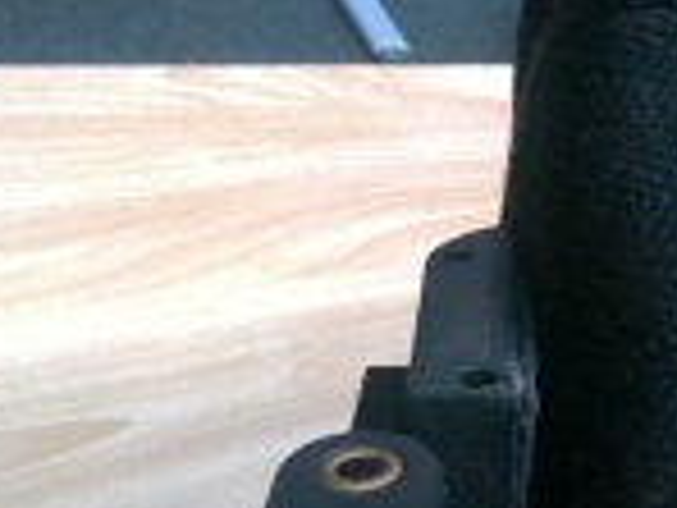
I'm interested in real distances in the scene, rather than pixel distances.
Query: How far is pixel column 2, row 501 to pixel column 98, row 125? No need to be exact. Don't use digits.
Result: seven inches
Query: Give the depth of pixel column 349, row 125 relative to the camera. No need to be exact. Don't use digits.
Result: twenty inches
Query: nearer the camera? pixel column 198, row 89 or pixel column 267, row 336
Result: pixel column 267, row 336
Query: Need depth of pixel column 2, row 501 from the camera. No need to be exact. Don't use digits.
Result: thirteen inches
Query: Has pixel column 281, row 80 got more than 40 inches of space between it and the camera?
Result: no
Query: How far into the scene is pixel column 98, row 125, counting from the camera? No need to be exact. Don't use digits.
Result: eighteen inches
